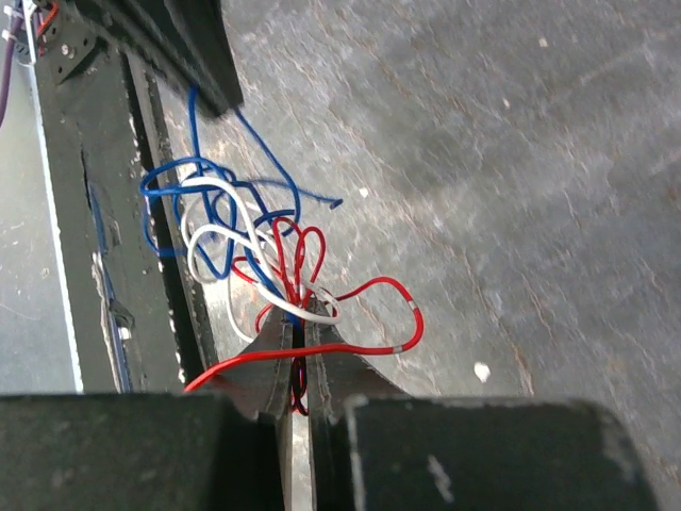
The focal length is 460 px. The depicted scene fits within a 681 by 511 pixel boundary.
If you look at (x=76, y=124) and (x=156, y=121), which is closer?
(x=156, y=121)

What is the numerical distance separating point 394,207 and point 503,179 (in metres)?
0.050

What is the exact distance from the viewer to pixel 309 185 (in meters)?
0.246

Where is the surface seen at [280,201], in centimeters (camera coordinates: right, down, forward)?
(-3.4, -3.0, 25.6)

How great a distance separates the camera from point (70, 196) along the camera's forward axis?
0.361 m

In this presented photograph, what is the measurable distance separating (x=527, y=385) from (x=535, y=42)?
0.139 meters

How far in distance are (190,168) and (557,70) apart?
213 mm

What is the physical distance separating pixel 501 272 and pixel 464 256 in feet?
0.055

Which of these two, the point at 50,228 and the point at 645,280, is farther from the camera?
the point at 50,228

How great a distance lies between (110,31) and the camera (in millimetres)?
121

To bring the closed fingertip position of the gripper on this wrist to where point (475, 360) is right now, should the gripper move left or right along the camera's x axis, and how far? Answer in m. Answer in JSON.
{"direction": "right", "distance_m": 0.070}

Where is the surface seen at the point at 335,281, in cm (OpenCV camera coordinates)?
(-0.3, 1.3, 23.6)

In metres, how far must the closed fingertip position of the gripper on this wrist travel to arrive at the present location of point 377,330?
0.082

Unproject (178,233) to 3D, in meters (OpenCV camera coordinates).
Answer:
(-0.110, -0.015, 0.303)

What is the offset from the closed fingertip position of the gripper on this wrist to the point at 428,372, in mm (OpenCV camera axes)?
(52, 35, 61)

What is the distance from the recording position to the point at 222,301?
27.6cm

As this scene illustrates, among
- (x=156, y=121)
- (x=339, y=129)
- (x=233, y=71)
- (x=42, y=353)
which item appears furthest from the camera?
(x=42, y=353)

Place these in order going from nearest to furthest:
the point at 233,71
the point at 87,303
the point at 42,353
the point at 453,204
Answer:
the point at 233,71 < the point at 453,204 < the point at 87,303 < the point at 42,353

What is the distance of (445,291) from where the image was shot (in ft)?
0.681

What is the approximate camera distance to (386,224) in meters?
0.223

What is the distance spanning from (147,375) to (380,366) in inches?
7.00

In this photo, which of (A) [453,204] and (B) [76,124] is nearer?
(A) [453,204]

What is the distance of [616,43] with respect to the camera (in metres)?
0.179

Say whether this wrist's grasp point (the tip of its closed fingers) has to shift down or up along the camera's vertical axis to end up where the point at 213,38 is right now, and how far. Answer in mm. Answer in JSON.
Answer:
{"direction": "up", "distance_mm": 87}

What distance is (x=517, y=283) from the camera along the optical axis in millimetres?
193

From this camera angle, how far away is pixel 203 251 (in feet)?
0.933

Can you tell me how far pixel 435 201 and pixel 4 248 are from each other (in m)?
0.425
